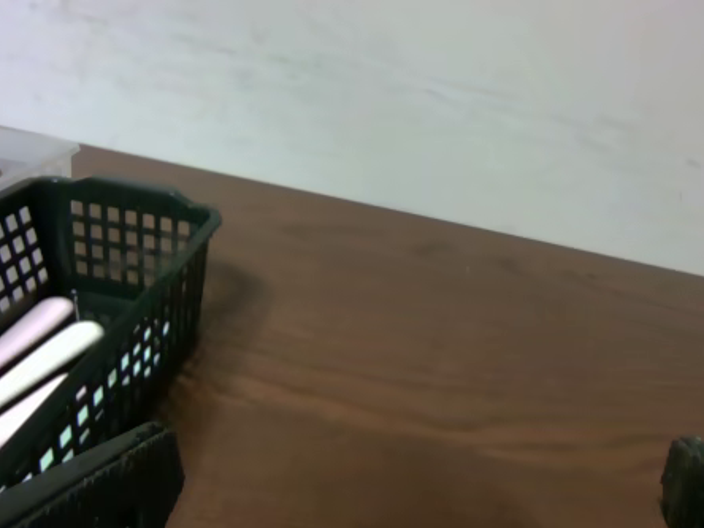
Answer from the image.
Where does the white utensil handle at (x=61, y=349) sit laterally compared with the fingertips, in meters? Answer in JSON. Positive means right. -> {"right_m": -0.219}
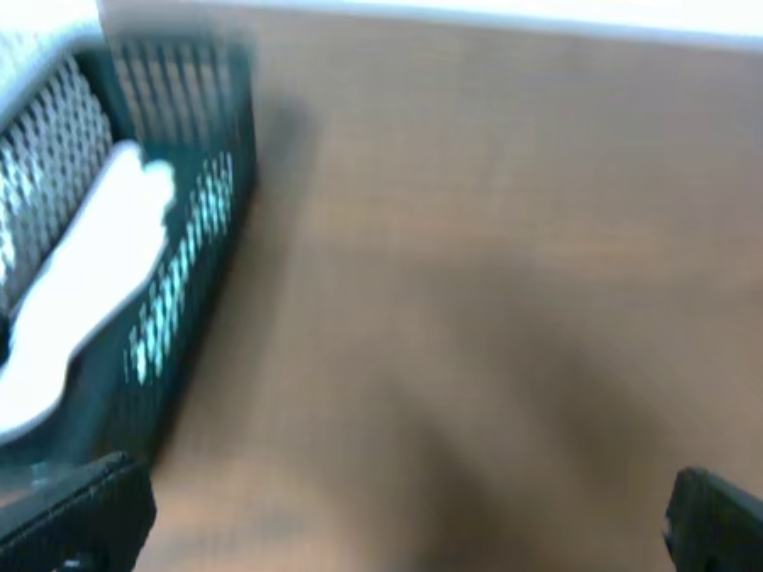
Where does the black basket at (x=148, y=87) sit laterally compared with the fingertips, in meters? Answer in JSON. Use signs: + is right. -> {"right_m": -0.182}
